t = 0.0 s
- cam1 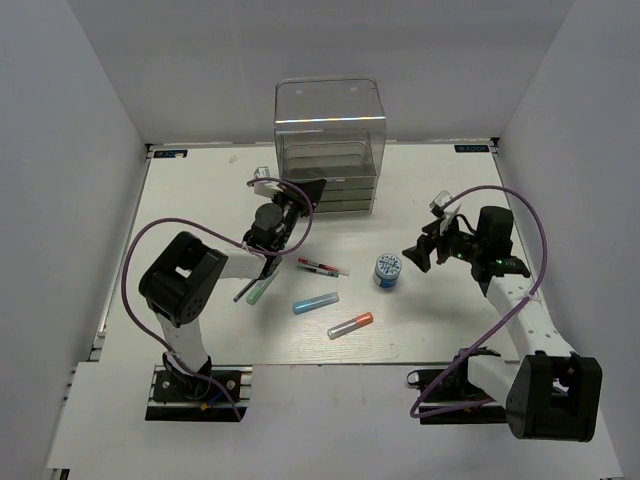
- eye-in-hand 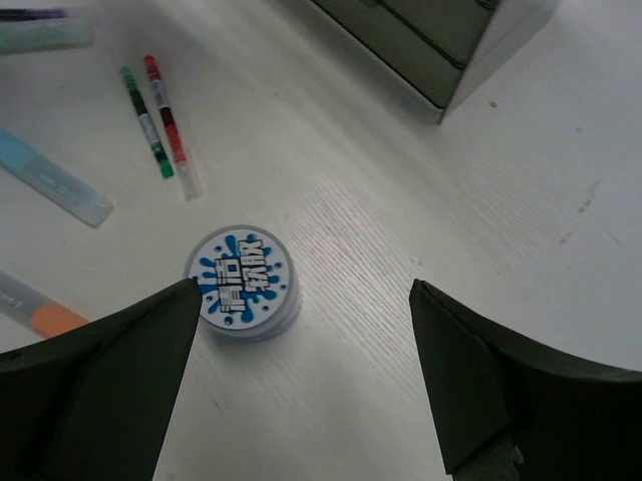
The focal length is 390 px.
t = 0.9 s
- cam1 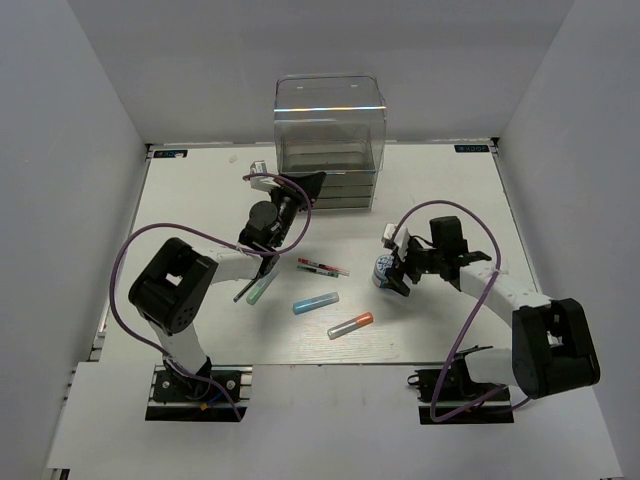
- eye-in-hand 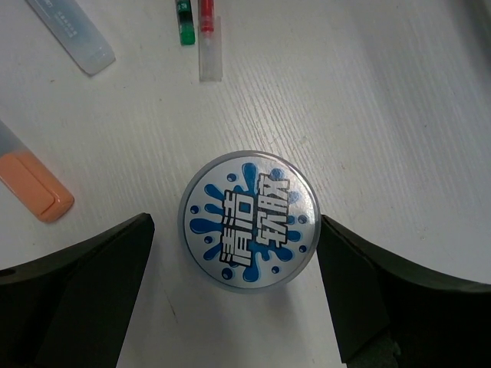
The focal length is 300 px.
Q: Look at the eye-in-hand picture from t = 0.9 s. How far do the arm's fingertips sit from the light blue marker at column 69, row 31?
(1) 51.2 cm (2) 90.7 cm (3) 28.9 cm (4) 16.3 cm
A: 4
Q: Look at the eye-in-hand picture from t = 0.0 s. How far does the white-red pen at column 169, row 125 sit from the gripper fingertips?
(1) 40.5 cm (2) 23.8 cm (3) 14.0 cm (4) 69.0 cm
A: 2
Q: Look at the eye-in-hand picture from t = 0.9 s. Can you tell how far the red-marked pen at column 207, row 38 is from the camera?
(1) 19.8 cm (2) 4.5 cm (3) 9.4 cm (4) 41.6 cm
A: 1
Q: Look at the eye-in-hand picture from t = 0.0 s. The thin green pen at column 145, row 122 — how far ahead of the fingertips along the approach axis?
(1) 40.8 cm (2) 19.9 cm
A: 2
